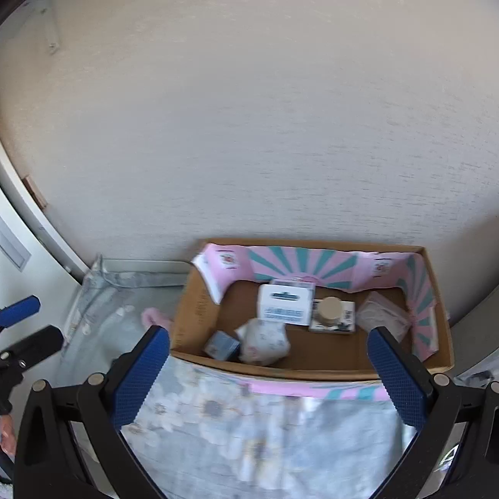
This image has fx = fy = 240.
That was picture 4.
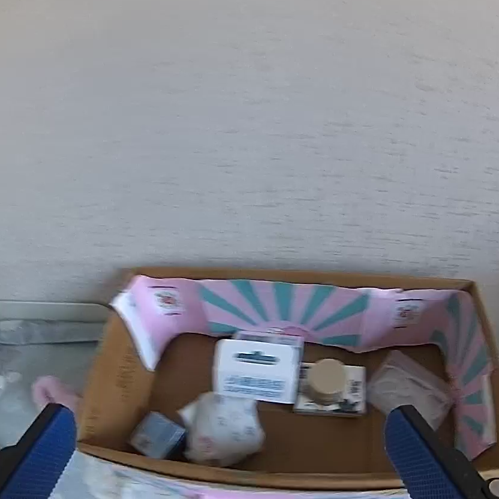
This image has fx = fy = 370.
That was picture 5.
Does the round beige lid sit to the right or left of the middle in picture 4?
right

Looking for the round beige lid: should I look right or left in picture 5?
right

